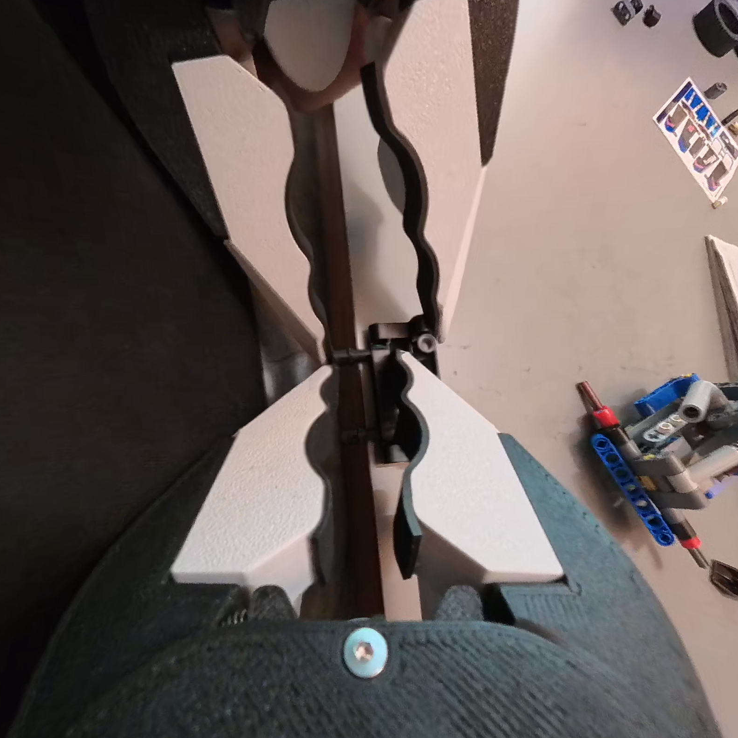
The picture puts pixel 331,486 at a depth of 14.3 cm.
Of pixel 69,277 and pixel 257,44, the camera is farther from pixel 257,44.
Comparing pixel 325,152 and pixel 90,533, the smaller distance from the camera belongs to pixel 90,533.
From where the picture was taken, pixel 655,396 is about 19.4 cm away.
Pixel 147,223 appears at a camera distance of 11.1 cm.
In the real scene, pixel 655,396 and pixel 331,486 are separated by 17.3 cm, point to point.
